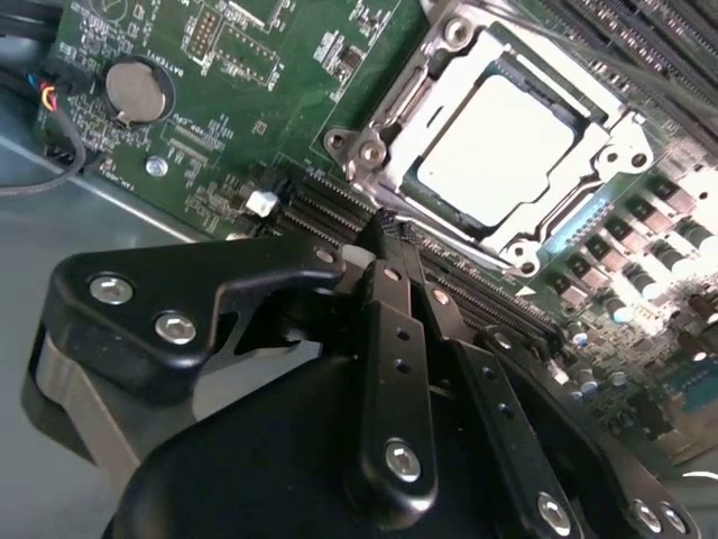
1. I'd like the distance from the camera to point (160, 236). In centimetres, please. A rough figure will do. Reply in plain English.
Measured from the camera, point (160, 236) is 17 cm away.
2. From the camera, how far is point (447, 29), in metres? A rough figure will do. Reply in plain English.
The distance from the camera to point (447, 29) is 0.13 m.
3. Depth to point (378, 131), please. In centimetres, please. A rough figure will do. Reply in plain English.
Relative to the camera, point (378, 131) sits at a depth of 15 cm.
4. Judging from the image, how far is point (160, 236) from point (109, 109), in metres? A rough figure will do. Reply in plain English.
Measured in 3D, the distance from point (160, 236) to point (109, 109) is 0.05 m.
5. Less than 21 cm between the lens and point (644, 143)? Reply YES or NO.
YES
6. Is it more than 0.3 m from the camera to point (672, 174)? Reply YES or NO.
NO
